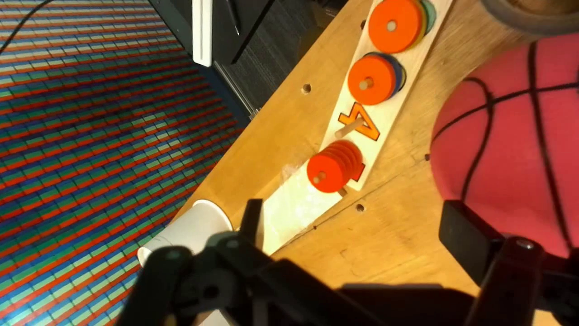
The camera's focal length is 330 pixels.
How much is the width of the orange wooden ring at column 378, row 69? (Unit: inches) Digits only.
1.4
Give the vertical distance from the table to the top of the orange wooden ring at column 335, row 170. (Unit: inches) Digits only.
2.3
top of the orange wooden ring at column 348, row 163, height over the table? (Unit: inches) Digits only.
1.6
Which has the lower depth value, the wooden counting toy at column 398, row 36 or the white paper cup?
wooden counting toy
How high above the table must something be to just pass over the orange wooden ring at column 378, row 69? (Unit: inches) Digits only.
1.4
